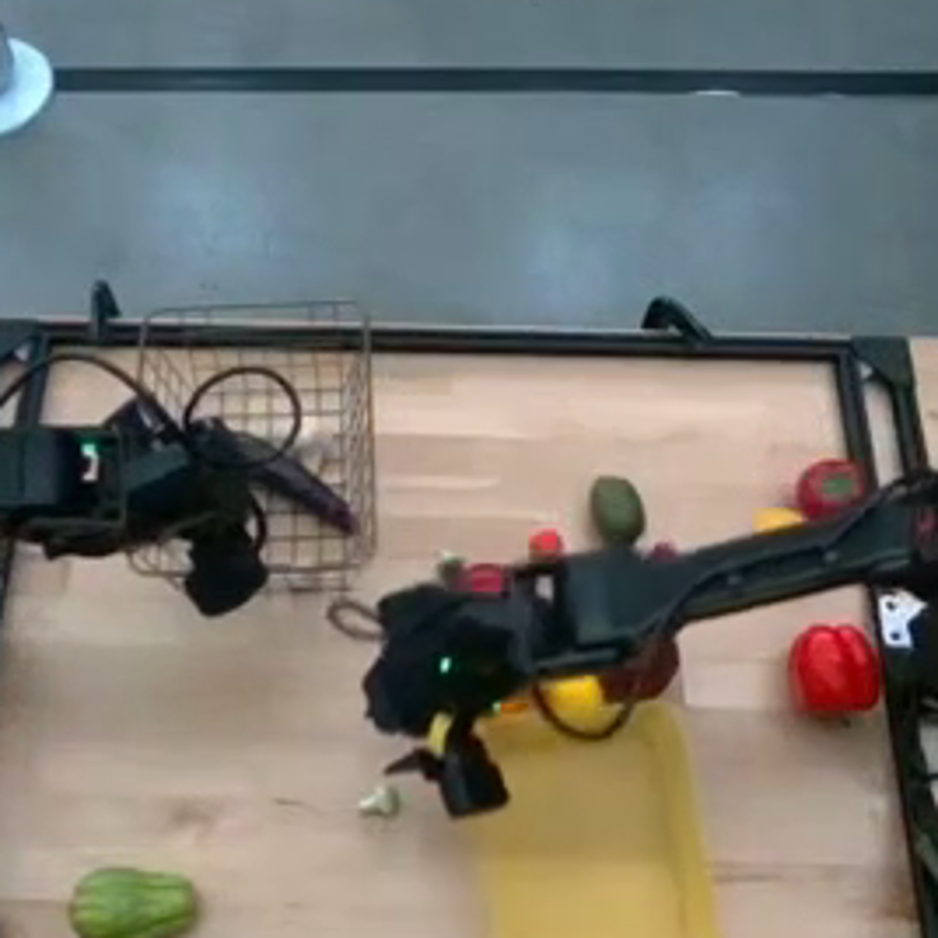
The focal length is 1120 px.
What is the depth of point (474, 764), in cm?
82.6
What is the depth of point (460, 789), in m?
0.810
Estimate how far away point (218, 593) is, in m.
0.893
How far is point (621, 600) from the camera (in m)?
0.729
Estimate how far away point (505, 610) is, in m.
0.747
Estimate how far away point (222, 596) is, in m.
0.892
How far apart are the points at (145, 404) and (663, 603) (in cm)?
44.3
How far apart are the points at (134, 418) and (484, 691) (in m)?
0.357
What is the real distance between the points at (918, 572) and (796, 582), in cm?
7.1
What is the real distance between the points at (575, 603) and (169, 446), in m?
0.376
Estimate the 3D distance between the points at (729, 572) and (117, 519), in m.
0.409
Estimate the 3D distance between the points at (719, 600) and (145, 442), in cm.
46.7
